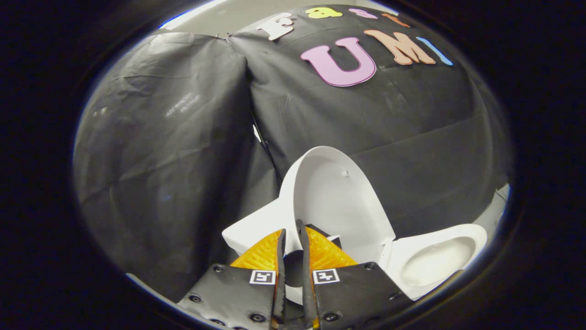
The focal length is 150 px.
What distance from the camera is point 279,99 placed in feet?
1.904

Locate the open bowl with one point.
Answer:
(439, 261)

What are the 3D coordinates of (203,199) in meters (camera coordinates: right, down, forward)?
(-0.242, 0.085, 0.331)

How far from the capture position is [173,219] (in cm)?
24.7

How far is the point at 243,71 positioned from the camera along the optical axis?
51.9 cm

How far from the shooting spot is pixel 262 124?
2.065 ft

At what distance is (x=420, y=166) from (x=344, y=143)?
352 millimetres

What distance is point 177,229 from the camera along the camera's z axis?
0.247 meters

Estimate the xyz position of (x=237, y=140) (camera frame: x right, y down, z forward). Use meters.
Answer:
(-0.204, -0.124, 0.482)

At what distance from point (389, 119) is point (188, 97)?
0.726m

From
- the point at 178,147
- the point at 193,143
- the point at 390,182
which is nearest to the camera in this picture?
the point at 178,147

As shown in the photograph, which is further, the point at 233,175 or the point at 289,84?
the point at 289,84

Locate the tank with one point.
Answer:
[252, 233]

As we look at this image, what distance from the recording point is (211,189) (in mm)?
360

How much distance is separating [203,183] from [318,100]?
53.1cm

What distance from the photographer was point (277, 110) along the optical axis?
23.40 inches

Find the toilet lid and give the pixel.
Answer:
(339, 202)

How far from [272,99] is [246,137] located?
0.239 m

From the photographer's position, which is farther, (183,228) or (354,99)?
(354,99)

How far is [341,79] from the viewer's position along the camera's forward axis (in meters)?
0.477
